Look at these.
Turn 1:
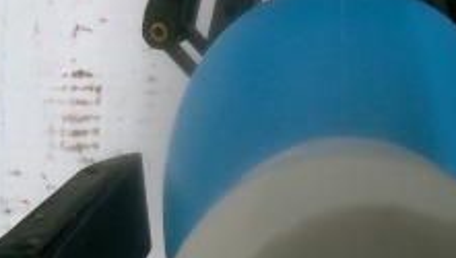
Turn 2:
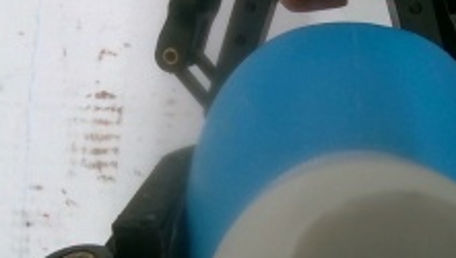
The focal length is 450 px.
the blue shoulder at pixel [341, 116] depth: 6.8 cm.
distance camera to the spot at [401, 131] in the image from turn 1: 6.5 cm.
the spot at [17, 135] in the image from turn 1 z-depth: 37.1 cm.
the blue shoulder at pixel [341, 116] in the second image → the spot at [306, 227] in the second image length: 2.0 cm.
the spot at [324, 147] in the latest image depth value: 6.6 cm.
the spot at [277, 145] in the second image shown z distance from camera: 6.9 cm.
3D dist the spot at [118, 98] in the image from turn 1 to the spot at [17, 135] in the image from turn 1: 8.6 cm.
